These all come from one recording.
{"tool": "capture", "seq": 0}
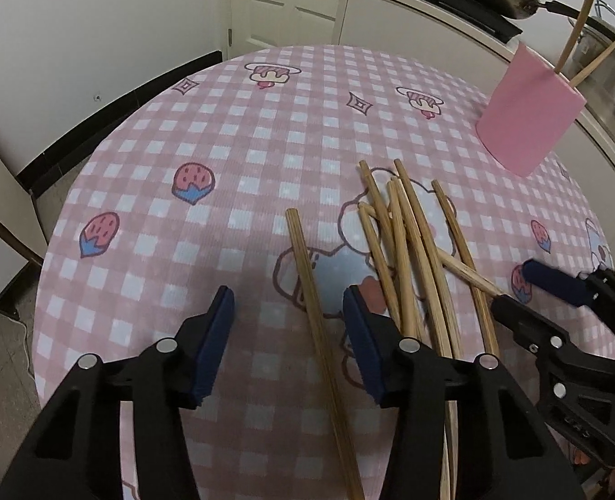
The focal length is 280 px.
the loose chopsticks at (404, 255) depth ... 139 mm
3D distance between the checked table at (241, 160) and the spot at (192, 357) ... 124 mm
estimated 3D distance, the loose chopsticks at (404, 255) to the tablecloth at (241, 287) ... 83 mm
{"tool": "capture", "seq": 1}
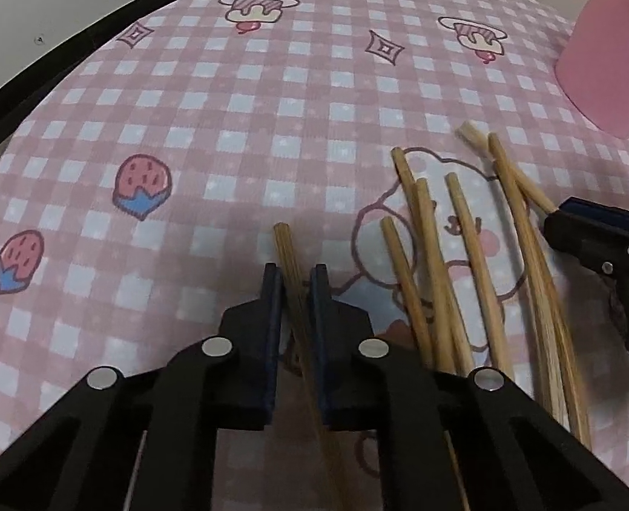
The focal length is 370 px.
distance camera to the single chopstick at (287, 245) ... 133 mm
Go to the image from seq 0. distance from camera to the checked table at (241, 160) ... 161 mm
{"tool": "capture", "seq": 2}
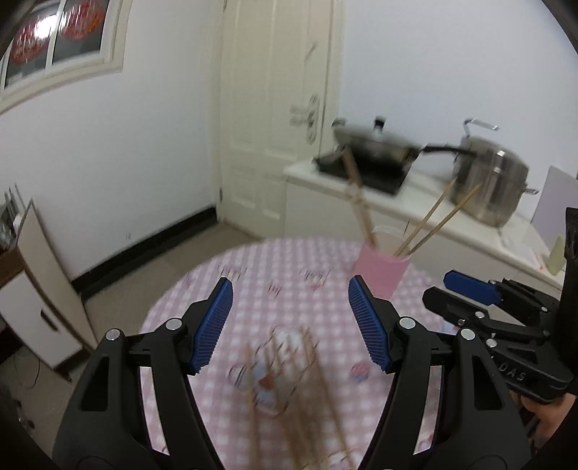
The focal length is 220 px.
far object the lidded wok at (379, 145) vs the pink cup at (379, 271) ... the lidded wok
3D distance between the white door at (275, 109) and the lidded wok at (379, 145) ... 766 mm
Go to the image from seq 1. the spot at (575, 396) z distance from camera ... 112 mm
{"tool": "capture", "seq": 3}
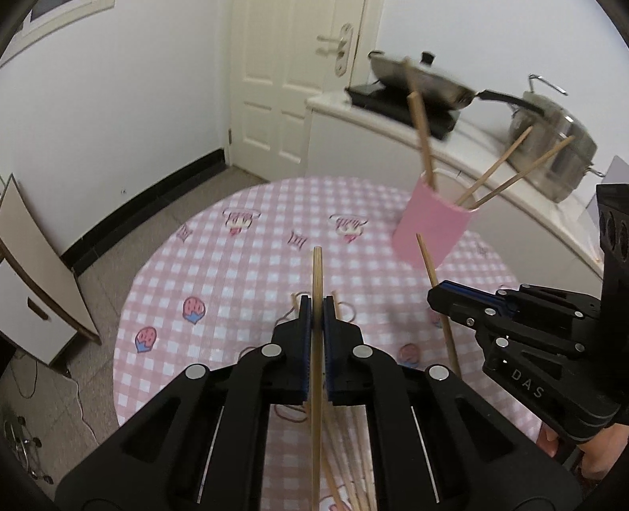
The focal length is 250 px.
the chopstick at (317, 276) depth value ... 138 mm
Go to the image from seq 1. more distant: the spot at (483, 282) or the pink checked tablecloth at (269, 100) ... the pink checked tablecloth at (269, 100)
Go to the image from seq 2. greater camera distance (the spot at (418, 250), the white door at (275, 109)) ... the white door at (275, 109)
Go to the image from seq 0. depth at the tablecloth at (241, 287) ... 127 mm
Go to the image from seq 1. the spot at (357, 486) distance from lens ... 104 mm
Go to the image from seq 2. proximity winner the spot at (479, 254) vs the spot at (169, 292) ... the spot at (169, 292)
